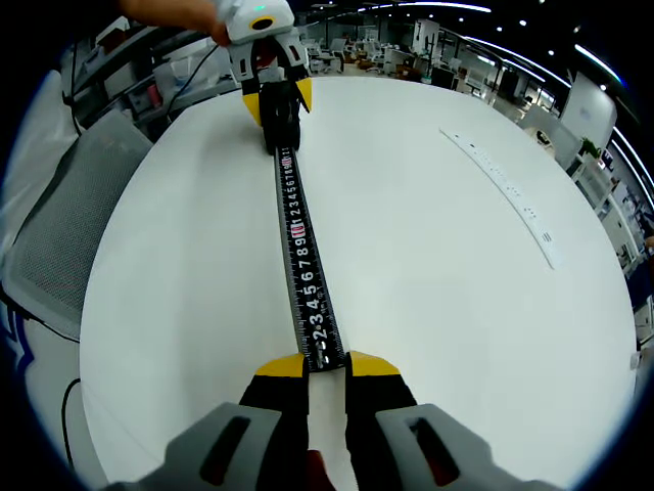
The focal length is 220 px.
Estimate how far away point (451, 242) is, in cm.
17.3
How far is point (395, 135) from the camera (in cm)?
27.7
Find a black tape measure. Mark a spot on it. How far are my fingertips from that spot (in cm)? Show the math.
Where the fingertips would meet: pixel (337, 351), depth ≈ 12.5 cm
Black tape measure: pixel (317, 329), depth ≈ 12.2 cm
Forward = object depth - fingertip depth = 12.2 - 12.5 = -0.3 cm
Right of the fingertips ≈ -1.2 cm
Down from the fingertips ≈ -1.6 cm
Straight-line distance = √(forward² + right² + down²) = √((-0.3)² + (-1.2)² + (-1.6)²) = 2.0 cm
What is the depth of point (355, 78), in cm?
51.6
